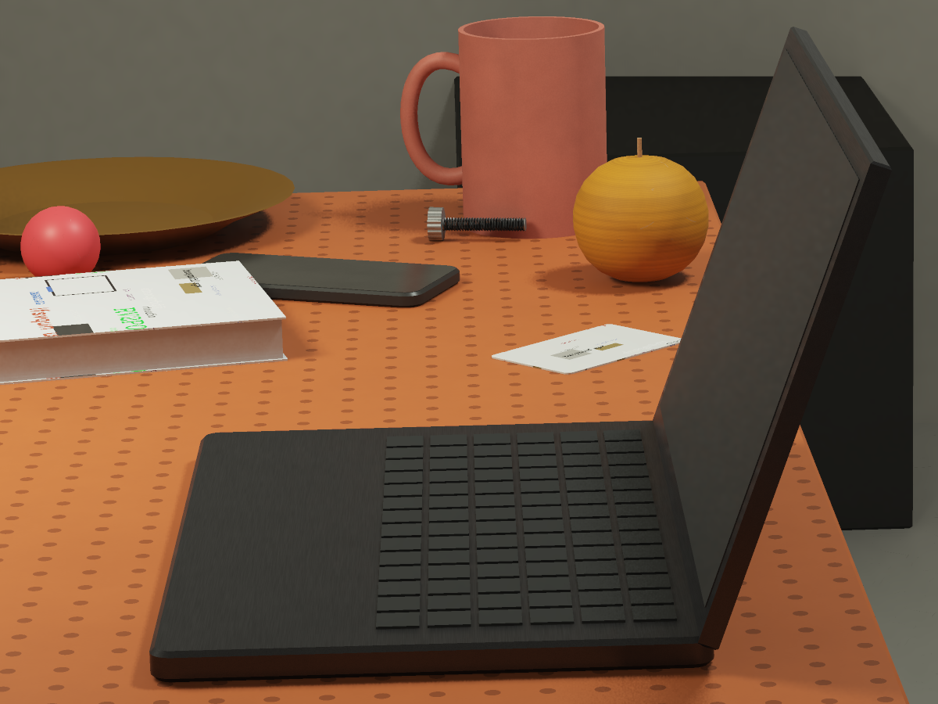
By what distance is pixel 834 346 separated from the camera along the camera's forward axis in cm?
449.0

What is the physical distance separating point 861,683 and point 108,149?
389.4 cm

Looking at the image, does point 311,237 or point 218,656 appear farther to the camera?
point 311,237

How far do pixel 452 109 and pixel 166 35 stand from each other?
1.364 feet

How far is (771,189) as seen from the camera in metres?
1.473

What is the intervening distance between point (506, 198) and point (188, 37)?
307.4 centimetres

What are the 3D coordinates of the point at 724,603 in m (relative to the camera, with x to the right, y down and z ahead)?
(0.093, 0.091, 1.310)

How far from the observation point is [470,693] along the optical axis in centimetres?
129.8

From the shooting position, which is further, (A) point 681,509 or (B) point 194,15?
(B) point 194,15

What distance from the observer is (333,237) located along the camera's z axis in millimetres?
2051

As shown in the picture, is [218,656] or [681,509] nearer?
[218,656]

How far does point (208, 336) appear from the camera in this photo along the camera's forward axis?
176.6 cm

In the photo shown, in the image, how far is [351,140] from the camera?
5058mm

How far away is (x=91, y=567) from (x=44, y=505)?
0.310 feet

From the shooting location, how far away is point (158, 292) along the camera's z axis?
1.831m

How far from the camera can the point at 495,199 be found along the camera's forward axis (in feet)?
6.674

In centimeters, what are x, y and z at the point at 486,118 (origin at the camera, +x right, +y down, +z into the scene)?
(1.0, -13.1, 202.6)
